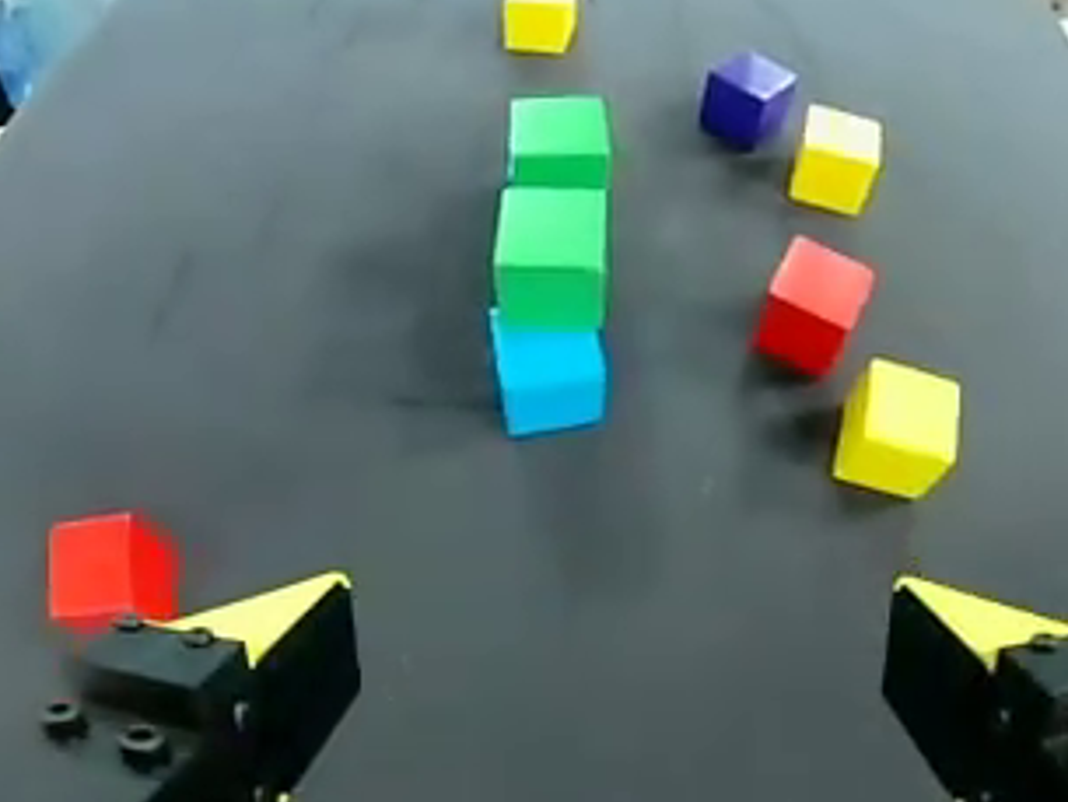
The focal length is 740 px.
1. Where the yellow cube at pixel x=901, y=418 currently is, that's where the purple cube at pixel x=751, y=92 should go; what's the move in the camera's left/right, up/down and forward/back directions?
Right by 30 millimetres / down by 126 millimetres / back by 88 millimetres
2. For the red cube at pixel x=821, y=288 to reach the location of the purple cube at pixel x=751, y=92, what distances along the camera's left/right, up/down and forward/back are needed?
Left by 11 millimetres / up by 86 millimetres / forward by 60 millimetres
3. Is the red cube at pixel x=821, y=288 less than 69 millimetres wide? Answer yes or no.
Yes
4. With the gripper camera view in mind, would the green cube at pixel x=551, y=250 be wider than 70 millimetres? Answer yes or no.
No
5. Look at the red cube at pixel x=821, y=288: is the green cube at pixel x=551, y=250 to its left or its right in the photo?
Left
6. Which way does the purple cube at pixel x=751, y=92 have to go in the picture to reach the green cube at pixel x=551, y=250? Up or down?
Down
